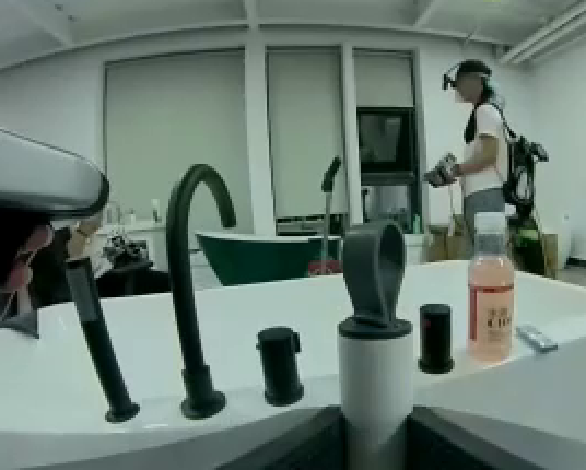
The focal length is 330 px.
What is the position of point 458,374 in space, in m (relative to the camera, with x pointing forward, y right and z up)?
(0.331, 0.185, -0.166)

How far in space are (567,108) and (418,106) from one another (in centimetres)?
154.8

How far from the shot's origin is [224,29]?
2.977m

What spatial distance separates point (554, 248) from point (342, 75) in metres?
2.562

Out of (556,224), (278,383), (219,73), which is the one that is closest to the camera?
(278,383)

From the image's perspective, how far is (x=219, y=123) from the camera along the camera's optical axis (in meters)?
3.162

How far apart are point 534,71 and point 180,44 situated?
3.737 metres

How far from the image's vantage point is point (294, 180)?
324.1 cm

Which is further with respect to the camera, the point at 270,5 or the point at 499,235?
the point at 270,5

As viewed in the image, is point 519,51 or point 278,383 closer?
point 278,383

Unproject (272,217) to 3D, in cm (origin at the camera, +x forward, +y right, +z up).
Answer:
(315.0, -19.8, 16.3)

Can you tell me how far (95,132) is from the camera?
10.187 ft

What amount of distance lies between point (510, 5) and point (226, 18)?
2.676m

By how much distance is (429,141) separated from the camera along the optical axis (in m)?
3.062

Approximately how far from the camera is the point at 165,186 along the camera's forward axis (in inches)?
126.54

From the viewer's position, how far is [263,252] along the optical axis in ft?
8.198

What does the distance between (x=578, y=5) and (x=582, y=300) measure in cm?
289.0

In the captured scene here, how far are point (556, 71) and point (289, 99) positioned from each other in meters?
2.786

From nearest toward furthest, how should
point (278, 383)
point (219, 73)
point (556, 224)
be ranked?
point (278, 383) → point (556, 224) → point (219, 73)

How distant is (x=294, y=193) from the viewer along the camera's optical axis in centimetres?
324.9

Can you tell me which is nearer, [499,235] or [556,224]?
[499,235]

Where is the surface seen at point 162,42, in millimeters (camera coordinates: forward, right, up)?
(2999, -1332, 1831)

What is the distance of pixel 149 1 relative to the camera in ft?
8.427
